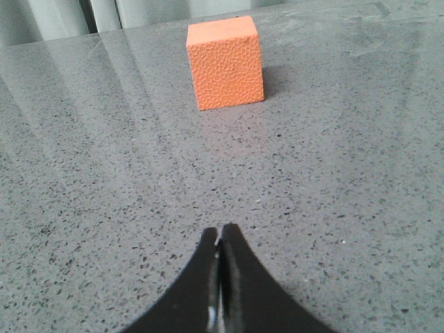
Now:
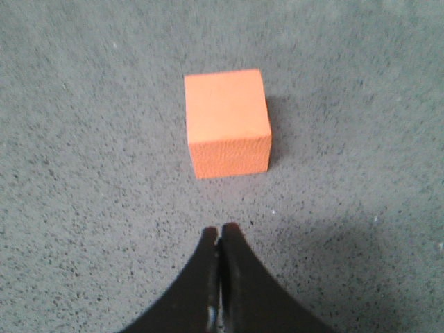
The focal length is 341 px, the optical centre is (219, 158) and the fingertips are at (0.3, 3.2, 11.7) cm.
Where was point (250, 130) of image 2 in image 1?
[239, 30]
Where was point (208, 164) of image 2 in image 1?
[207, 82]
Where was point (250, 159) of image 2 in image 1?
[245, 75]
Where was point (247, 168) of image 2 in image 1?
[244, 91]
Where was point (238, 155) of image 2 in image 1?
[233, 67]
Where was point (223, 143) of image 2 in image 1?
[216, 47]
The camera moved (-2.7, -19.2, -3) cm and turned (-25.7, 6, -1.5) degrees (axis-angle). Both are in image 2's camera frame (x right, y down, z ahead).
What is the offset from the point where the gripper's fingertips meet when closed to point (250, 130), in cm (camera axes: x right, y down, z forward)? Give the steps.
In image 1: (239, 30)
Lens distortion: small
With the camera's turn undone = (239, 30) rotated by (25.7, -6, 1.5) degrees = (210, -198)
Parallax in y = -198 - 130 = -328 px
Pixels from centre = -198 - 158 = -356 px
Depth = (focal length × move down - pixels from centre × move ahead) / parallax = (341 × (-19.2) - (-356) × (-3)) / (-328) = (-6547.2 - 1068) / (-328) = -7615.2 / (-328) = 23.2 cm
Right of the camera = (x - centre x) × depth / focal length = (250 - 219) × 23.2 / 341 = 2.1 cm
Down from the camera = (y - centre y) × depth / focal length = (130 - 158) × 23.2 / 341 = -1.9 cm
Offset = (right, down, depth) - fingertips = (2.1, -1.9, 23.2) - (0.3, 3.2, 11.7) = (1.8, -5.1, 11.5) cm
Between the fingers? no
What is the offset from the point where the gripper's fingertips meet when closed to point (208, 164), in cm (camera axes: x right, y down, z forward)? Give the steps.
In image 1: (207, 82)
Lens distortion: small
With the camera's turn undone = (207, 82) rotated by (25.7, -6, 1.5) degrees = (168, -114)
Parallax in y = -114 - 164 = -278 px
Pixels from centre = -114 - 158 = -272 px
Depth = (focal length × move down - pixels from centre × move ahead) / parallax = (341 × (-19.2) - (-272) × (-3)) / (-278) = (-6547.2 - 816) / (-278) = -7363.2 / (-278) = 26.5 cm
Right of the camera = (x - centre x) × depth / focal length = (208 - 219) × 26.5 / 341 = -0.9 cm
Down from the camera = (y - centre y) × depth / focal length = (164 - 158) × 26.5 / 341 = 0.5 cm
Offset = (right, down, depth) - fingertips = (-0.9, 0.5, 26.5) - (0.3, 3.2, 11.7) = (-1.2, -2.7, 14.8) cm
Between the fingers? no
